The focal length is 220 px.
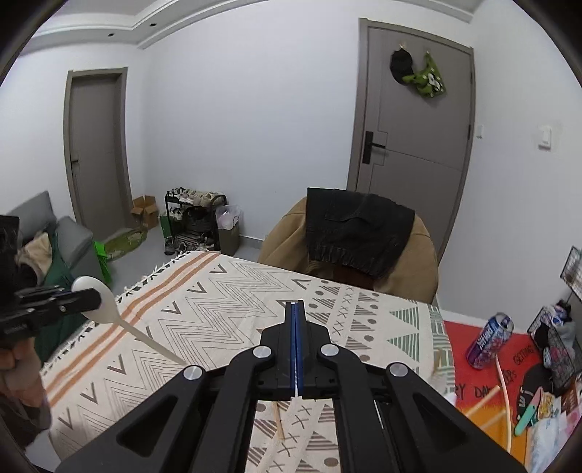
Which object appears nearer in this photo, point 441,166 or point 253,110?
point 441,166

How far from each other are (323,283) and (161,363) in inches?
15.08

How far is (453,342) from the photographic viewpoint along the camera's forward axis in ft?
1.170

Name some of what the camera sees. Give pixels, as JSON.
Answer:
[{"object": "red mat", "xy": [484, 378]}]

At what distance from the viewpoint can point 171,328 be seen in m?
0.355

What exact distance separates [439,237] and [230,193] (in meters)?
1.801

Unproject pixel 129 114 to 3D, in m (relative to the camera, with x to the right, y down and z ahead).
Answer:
(-1.926, -1.615, 1.763)

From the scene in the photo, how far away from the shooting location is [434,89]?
0.960m

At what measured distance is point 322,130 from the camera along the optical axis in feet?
4.653

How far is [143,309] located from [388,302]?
53.1 cm

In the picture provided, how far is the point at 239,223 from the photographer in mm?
2011

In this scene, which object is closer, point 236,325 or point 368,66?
point 236,325

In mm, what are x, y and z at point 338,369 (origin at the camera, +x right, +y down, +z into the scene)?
(17, 43, 70)

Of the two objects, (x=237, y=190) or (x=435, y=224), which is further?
(x=237, y=190)

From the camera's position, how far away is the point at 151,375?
0.266 meters

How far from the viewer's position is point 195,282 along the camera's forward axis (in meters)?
0.484

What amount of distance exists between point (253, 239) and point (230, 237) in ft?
0.811

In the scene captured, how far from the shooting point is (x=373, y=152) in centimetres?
138.0
